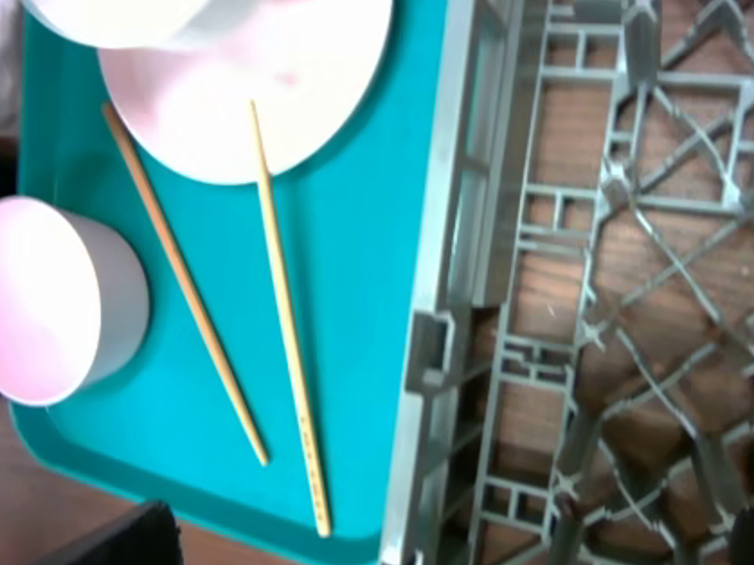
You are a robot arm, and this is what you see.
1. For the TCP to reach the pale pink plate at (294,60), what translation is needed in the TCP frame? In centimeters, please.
left: 8.9 cm, then up: 6.8 cm, then forward: 27.0 cm
